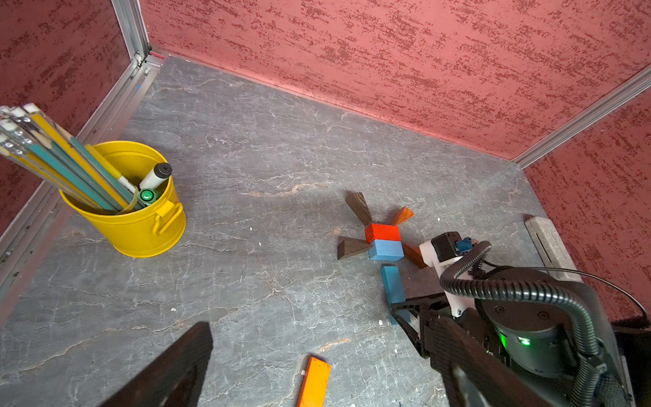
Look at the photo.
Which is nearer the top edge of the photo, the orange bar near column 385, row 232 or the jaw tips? The orange bar near column 385, row 232 is closer to the top edge than the jaw tips.
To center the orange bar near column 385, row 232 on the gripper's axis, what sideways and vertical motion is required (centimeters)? To center the orange bar near column 385, row 232 on the tool axis, the gripper moves 11.8 centimeters to the right and 15.7 centimeters down.
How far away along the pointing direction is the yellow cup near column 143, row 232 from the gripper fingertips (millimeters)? Along where the gripper points, the separation between its tips and the yellow cup near column 143, row 232 is 155 millimeters.
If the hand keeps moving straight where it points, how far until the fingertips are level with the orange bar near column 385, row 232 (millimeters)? Projected onto the approach axis, the distance from the fingertips to the orange bar near column 385, row 232 comes to 301 millimeters.
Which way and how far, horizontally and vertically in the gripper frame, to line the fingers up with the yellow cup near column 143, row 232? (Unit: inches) The sideways and vertical offset from the gripper's axis to the yellow cup near column 143, row 232 is 8.1 inches to the left and 2.3 inches down.
